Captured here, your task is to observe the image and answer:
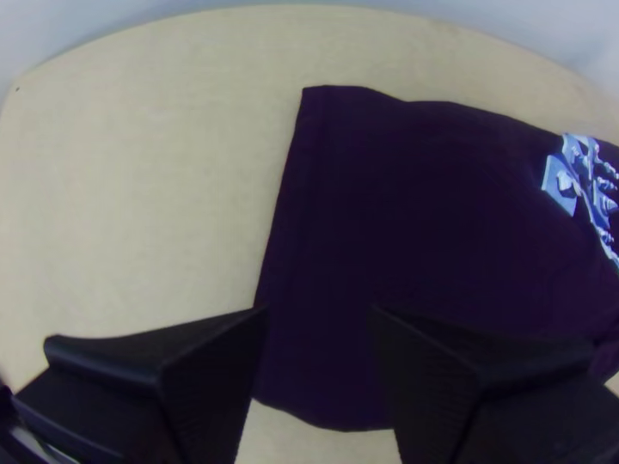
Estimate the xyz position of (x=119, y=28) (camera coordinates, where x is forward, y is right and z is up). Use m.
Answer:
(0.240, -0.232, 0.248)

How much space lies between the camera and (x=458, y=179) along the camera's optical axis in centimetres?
22.6

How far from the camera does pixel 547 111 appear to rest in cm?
27.9

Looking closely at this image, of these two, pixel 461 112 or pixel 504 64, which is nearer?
pixel 461 112

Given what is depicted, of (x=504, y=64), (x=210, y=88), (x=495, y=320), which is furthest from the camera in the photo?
(x=504, y=64)

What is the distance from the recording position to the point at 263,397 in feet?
0.622

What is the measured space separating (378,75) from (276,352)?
0.258 metres

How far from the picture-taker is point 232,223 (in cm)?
21.3

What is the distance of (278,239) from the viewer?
21.2 cm

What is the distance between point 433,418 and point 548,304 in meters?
0.258

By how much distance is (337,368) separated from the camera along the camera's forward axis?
191 millimetres

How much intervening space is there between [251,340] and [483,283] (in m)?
0.202

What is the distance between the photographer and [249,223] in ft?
0.703

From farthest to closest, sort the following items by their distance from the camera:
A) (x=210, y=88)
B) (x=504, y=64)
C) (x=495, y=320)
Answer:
(x=504, y=64) → (x=210, y=88) → (x=495, y=320)

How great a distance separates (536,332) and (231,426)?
273 mm

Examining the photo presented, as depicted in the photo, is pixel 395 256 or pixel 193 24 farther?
pixel 193 24

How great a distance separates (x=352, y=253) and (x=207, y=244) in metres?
0.106

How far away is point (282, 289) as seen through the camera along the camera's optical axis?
0.205 metres

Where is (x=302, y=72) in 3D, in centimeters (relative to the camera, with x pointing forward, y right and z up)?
(24.3, -0.7, 14.5)

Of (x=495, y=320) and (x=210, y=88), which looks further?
(x=210, y=88)

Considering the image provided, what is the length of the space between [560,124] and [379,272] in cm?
35.5

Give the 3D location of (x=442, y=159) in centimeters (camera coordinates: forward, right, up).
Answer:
(22.9, 11.2, 6.2)

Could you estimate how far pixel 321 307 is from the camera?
201mm
